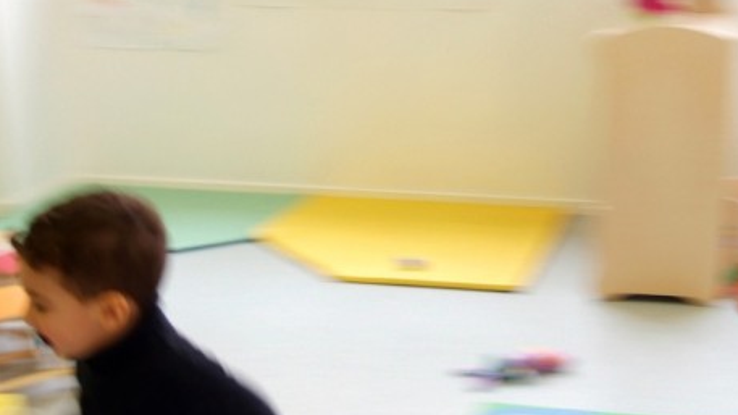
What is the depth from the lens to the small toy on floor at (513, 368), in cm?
336.5
